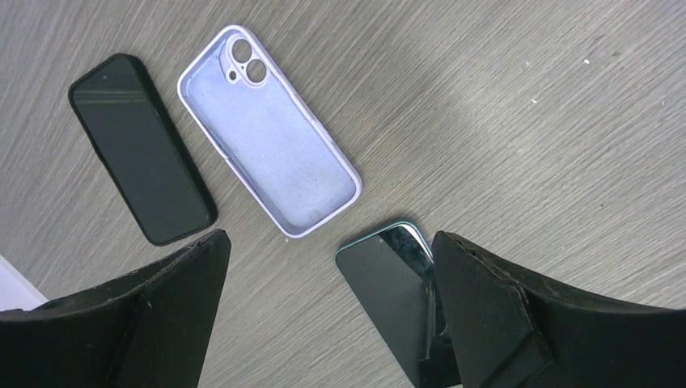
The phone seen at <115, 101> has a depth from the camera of 27.6 centimetres.
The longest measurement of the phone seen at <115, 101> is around 15.0 centimetres.
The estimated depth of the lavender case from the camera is 26.3 centimetres.
